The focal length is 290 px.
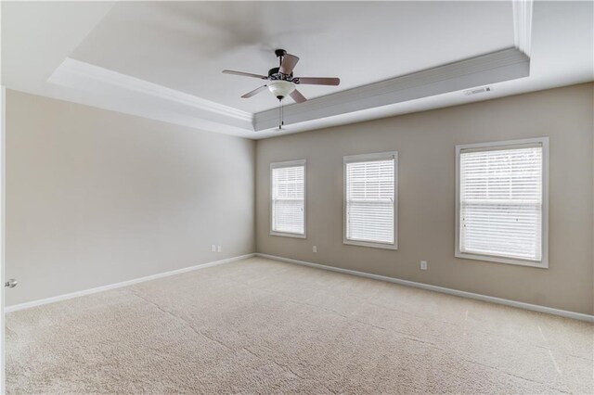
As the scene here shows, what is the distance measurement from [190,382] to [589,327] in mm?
4126

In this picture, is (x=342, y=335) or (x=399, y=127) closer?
(x=342, y=335)

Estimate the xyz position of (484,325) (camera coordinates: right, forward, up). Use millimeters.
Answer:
(2067, 3207, -1421)

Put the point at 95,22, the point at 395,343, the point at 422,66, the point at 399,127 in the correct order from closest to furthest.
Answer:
1. the point at 95,22
2. the point at 395,343
3. the point at 422,66
4. the point at 399,127

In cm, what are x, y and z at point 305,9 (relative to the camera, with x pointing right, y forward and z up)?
(8, 252, 163)

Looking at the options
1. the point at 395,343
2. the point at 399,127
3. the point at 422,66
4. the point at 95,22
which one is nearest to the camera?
the point at 95,22

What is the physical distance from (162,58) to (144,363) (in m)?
3.18

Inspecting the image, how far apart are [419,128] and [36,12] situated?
451cm

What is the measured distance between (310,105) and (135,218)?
349cm

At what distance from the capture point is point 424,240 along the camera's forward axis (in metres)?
4.49

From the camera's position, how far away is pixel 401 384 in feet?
7.32

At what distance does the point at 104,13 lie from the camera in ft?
6.98

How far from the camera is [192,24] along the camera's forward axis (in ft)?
8.95

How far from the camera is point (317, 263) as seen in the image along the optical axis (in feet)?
18.9

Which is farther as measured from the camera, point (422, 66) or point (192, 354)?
point (422, 66)

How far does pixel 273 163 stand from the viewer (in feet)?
21.2

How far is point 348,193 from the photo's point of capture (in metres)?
5.35

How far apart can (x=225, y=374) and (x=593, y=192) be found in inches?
171

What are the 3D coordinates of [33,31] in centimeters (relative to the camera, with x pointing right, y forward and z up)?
(-211, 233, 133)

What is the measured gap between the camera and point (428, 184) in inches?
175

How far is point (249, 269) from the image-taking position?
221 inches

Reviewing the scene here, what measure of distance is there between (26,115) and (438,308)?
581 centimetres

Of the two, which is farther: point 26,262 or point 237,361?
point 26,262
